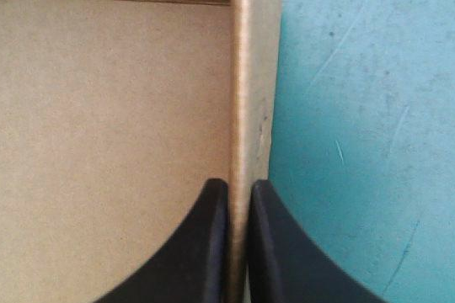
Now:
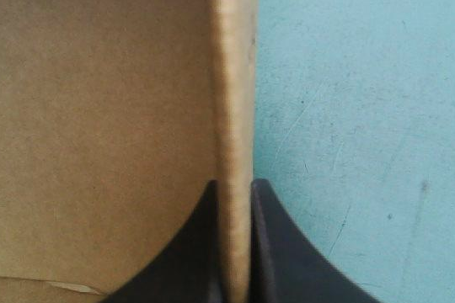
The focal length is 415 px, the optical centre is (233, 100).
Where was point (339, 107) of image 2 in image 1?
[402, 40]
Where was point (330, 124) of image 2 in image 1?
[385, 73]
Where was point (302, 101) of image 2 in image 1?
[332, 32]
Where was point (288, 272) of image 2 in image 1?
on the gripper
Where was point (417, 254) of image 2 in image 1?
out of view
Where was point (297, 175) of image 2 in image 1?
[323, 168]
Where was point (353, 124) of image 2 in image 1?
[429, 71]
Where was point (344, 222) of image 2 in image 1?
[405, 248]
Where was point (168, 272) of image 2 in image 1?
on the gripper
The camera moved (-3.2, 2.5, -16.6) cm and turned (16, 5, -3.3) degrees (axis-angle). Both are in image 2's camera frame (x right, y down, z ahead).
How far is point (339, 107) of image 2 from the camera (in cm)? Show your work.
Match in image 1: (402, 40)
Lens distortion: small
Corrected for the turn = (402, 40) rotated by (-16, -5, 3.3) degrees = (361, 165)
Shift in y = 165 − 107 = 58 px
Pixels from centre = 165 − 100 = 65 px
Depth = (focal length × move down − pixels from centre × move ahead) / shift = (415 × 2.5 − 65 × (-16.6)) / 58 = (1037.5 − (-1079)) / 58 = 2116.5 / 58 = 36.5 cm
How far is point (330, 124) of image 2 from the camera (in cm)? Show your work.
Match in image 1: (385, 73)
Lens distortion: small
Corrected for the turn = (385, 73) rotated by (-16, -5, 3.3) degrees = (346, 197)
Shift in y = 197 − 124 = 73 px
Pixels from centre = 197 − 100 = 97 px
Depth = (focal length × move down − pixels from centre × move ahead) / shift = (415 × 2.5 − 97 × (-16.6)) / 73 = (1037.5 − (-1610.2)) / 73 = 2647.7 / 73 = 36.3 cm
